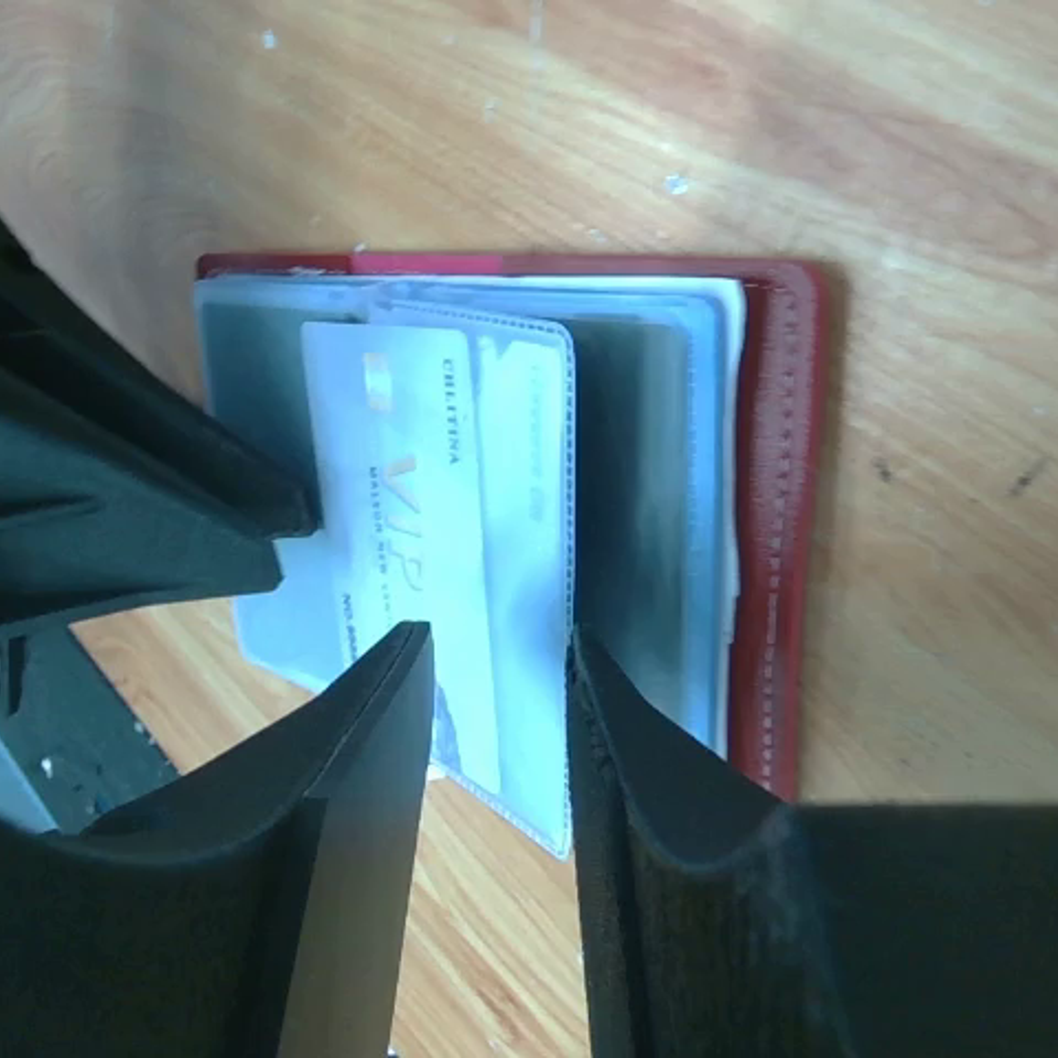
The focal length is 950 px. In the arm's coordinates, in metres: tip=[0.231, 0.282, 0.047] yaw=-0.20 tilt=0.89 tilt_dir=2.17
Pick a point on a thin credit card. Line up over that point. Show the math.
Thin credit card: at (384, 373)
Spot straight below the gripper: (587, 605)
Gap right in the image ≈ -0.043 m
Gap up in the image ≈ 0.037 m
Image right, in the arm's axes = (cos(yaw), sin(yaw)) = (cos(-0.20), sin(-0.20)) = (0.980, -0.199)
Image up, in the arm's axes = (-sin(yaw), cos(yaw)) = (0.199, 0.980)
Move = gap right · image right + gap up · image up = -0.043 · (0.980, -0.199) + 0.037 · (0.199, 0.980) = (-0.035, 0.045) m
New position = tip + move = (0.231, 0.282) + (-0.035, 0.045) = (0.196, 0.327) m
Length of the move = √((-0.035)² + 0.045²) = 0.057 m
Lined up already (within 0.02 m)? 0.057 ≥ 0.02, so no
